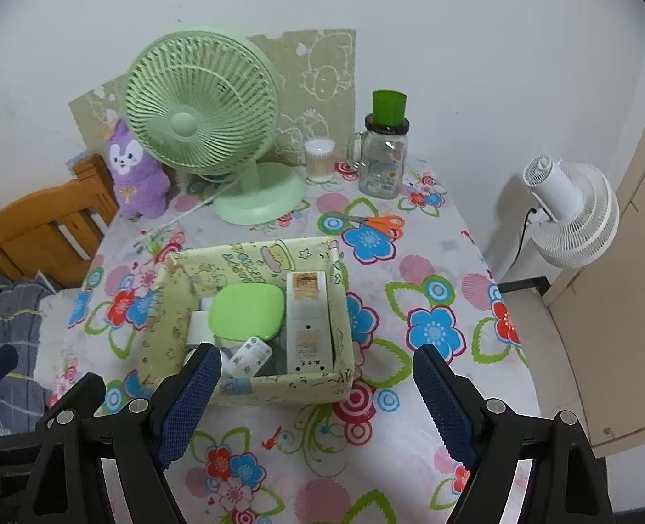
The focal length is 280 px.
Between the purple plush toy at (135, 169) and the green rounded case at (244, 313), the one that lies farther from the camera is the purple plush toy.
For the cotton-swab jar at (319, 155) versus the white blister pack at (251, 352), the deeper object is the cotton-swab jar.
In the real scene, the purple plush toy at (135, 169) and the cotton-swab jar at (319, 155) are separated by 34 centimeters, point to point.
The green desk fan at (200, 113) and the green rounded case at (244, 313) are 23 centimeters apart.
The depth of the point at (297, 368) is 25 centimeters.
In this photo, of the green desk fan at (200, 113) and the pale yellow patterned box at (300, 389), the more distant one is the green desk fan.
